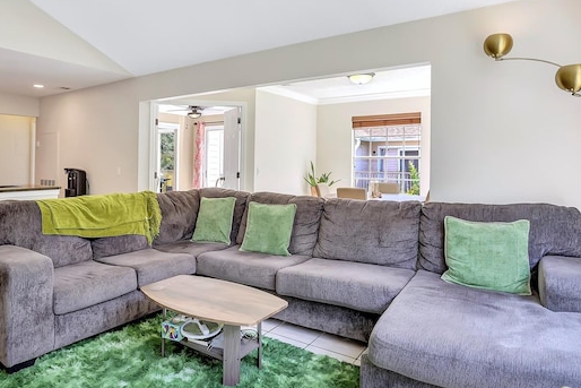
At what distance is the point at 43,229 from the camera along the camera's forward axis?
2.72 m

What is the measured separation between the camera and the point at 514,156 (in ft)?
9.59

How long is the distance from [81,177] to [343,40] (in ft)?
14.7

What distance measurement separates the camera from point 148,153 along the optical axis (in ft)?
16.8

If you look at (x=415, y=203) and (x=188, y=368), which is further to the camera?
(x=415, y=203)

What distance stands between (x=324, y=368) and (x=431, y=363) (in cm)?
78

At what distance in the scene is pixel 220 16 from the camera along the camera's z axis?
11.6ft

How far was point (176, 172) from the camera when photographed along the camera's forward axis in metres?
8.76

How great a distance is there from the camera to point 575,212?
100 inches

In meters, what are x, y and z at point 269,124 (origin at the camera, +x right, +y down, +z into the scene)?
(-0.34, -1.11, 5.98)

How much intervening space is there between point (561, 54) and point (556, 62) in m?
0.06

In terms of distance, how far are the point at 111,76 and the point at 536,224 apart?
16.4 ft

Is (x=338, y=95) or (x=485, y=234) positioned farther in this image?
(x=338, y=95)

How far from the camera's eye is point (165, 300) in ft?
7.03

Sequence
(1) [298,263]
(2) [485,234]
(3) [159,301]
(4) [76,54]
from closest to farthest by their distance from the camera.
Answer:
1. (3) [159,301]
2. (2) [485,234]
3. (1) [298,263]
4. (4) [76,54]

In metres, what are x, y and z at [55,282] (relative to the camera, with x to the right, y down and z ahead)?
(-1.51, 0.56, 2.36)

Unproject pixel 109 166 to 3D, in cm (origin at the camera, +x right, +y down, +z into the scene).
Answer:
(-271, -41, 545)

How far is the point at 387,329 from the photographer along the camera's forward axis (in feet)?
5.92

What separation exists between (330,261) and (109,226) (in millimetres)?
1853

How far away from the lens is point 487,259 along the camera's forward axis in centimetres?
247

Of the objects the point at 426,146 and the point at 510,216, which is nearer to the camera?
the point at 510,216

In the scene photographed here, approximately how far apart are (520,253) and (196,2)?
3.32m

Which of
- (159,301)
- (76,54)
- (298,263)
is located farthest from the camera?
(76,54)
